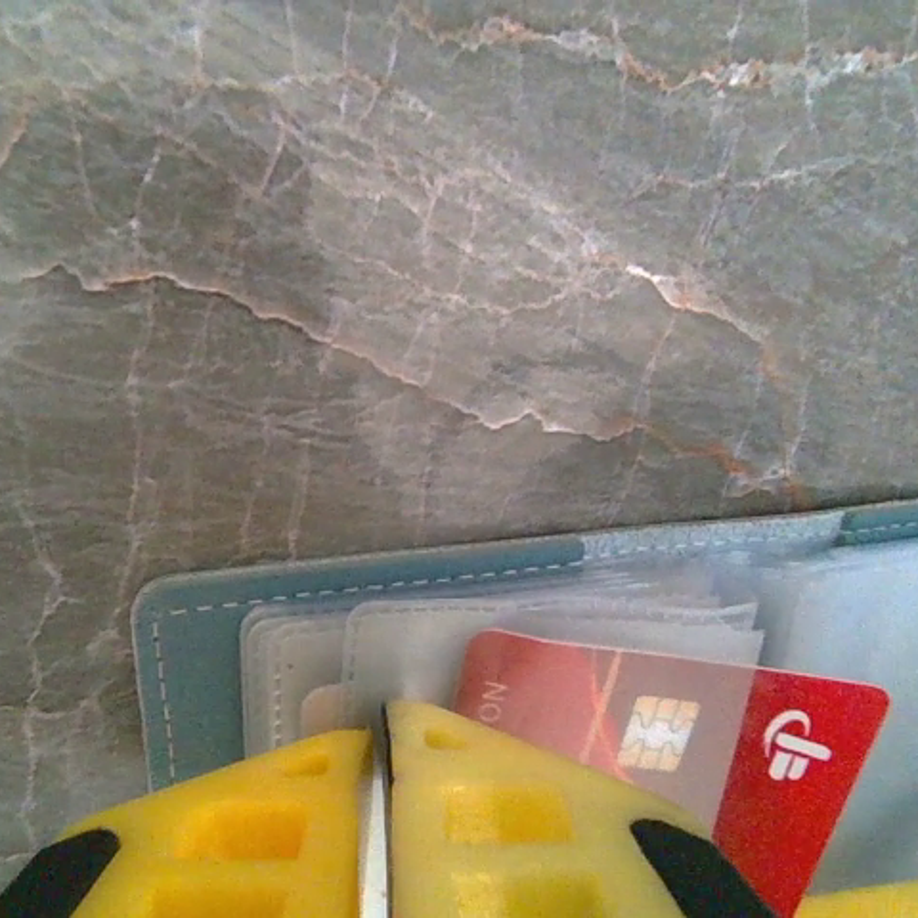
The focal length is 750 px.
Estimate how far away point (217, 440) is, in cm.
8.7
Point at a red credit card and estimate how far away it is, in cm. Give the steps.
Position in the image: (758, 750)
Opposite edges: (475, 639), (842, 807)
Apparent span = √((842 - 475)² + (807 - 639)²) = 404 px
Physical span ≈ 5.1 cm
Distance = focal length × physical span / apparent span = 750 × 5.1 / 404 = 9.5 cm
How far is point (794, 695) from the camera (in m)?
0.091
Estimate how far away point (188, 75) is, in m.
0.075
